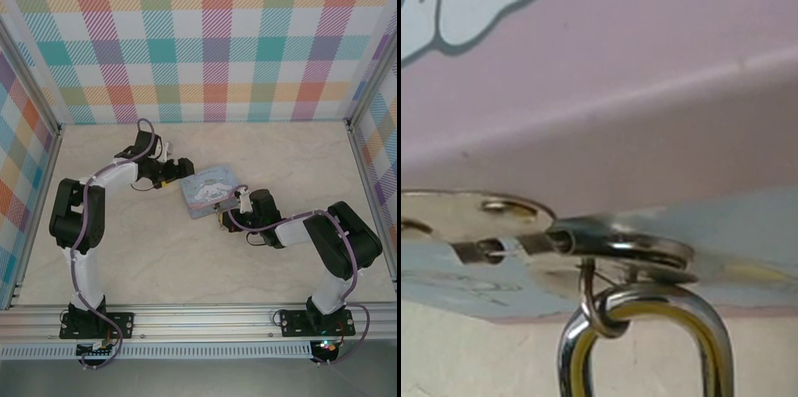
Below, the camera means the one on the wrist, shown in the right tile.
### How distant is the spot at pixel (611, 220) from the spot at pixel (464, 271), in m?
0.04 m.

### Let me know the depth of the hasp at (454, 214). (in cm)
8 cm.

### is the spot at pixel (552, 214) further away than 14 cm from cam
No.

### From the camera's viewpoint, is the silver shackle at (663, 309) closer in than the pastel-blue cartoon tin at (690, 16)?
No.

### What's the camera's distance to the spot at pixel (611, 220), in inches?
3 in.

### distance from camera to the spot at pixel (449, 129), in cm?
6 cm.

